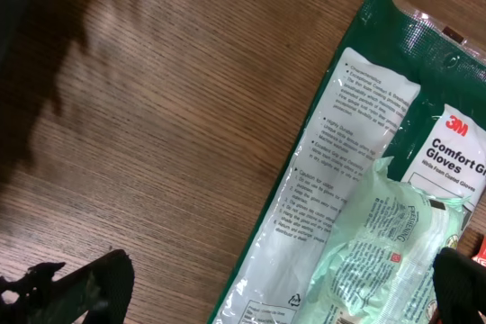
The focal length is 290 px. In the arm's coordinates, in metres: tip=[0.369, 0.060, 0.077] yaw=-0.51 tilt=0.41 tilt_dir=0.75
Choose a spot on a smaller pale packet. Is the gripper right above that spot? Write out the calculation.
Smaller pale packet: at (395, 224)
Going straight down, the gripper lands at: (265, 207)
Error right in the picture ≈ 0.064 m
Error up in the picture ≈ -0.001 m
Picture right, in the arm's axes = (cos(yaw), sin(yaw)) = (cos(-0.51), sin(-0.51)) = (0.873, -0.488)
Picture up, in the arm's axes = (-sin(yaw), cos(yaw)) = (0.488, 0.873)
Move = error right × picture right + error up × picture up = 0.064 × (0.873, -0.488) + (-0.001) × (0.488, 0.873) = (0.055, -0.032) m
Goal = tip + move = (0.369, 0.060) + (0.055, -0.032) = (0.424, 0.028) m
Length of the move = √(0.055² + (-0.032)²) = 0.064 m
Lined up (within 0.02 m)? 0.064 ≥ 0.02, so no
